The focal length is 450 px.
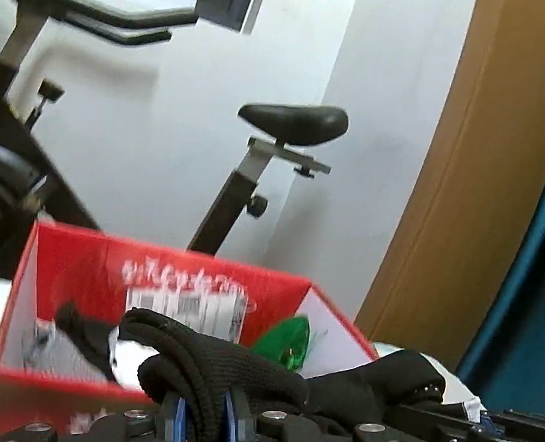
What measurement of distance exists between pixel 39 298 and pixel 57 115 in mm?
851

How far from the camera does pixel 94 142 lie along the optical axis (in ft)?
3.75

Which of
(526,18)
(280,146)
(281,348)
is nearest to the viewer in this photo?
(281,348)

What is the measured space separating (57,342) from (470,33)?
2.885ft

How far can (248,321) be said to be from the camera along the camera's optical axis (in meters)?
0.49

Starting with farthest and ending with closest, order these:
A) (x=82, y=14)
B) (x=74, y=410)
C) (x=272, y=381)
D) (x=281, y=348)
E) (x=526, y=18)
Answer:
1. (x=526, y=18)
2. (x=82, y=14)
3. (x=281, y=348)
4. (x=74, y=410)
5. (x=272, y=381)

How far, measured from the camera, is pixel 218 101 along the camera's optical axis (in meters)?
1.23

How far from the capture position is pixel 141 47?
111.9 cm

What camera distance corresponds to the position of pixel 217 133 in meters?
1.25

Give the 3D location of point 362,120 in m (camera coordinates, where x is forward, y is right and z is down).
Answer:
(1.112, 0.231, -0.258)

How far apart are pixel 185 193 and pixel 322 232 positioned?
15.91 inches

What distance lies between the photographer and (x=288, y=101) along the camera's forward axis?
129.8 cm

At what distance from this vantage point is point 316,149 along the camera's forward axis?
51.01 inches

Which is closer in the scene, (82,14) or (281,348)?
(281,348)

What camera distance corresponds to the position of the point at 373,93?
109.1 centimetres

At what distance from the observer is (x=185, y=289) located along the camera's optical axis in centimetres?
45.3

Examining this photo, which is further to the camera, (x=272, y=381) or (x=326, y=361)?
(x=326, y=361)

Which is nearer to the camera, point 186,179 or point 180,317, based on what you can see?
point 180,317

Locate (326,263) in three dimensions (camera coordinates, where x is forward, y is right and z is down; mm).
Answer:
(1101, 135, 103)

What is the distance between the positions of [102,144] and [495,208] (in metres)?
0.98

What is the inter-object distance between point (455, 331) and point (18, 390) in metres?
0.95

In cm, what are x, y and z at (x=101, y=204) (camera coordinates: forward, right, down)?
(119.8, -47.3, -5.4)

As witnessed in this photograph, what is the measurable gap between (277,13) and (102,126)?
1.933 ft
